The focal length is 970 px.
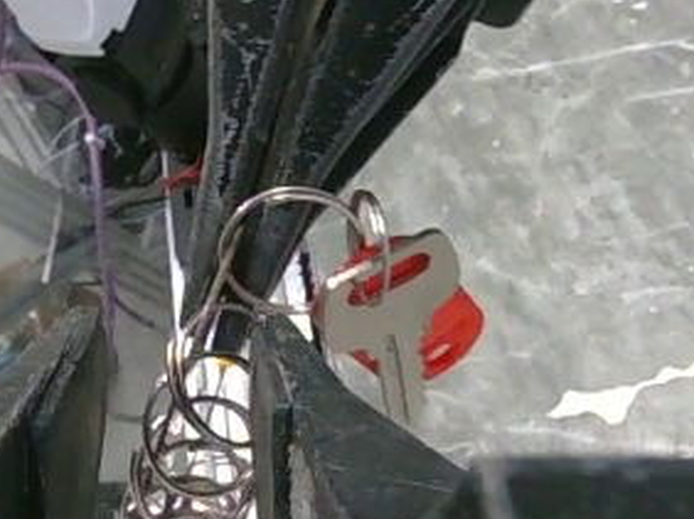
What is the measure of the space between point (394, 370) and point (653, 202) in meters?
0.347

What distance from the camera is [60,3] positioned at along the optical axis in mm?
459

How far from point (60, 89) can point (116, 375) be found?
0.257 meters

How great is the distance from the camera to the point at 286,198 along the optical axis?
0.478 feet

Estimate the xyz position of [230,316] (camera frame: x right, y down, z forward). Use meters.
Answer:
(-0.019, 0.009, 0.154)

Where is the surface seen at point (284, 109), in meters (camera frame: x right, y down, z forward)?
(-0.010, -0.022, 0.143)

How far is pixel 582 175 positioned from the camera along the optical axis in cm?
50.1

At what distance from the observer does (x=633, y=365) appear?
45.6 centimetres

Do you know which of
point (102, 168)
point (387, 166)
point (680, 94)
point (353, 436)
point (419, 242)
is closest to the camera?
point (353, 436)

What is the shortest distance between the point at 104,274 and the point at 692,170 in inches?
14.16

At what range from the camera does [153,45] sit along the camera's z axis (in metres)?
0.511

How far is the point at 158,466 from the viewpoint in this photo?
0.142 meters

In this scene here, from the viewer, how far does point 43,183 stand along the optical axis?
0.698 metres

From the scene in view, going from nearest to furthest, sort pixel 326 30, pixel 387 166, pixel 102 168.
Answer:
pixel 326 30, pixel 387 166, pixel 102 168

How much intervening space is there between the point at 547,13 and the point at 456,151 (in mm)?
92

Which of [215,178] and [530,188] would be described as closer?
[215,178]

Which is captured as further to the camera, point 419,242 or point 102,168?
point 102,168

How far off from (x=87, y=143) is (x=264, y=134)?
563 millimetres

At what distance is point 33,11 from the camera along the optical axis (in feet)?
1.515

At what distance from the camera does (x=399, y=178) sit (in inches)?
21.67

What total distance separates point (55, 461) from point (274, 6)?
7.4 cm

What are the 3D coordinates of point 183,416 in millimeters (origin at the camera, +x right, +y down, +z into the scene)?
(-24, 23, 141)

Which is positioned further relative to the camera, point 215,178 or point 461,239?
point 461,239
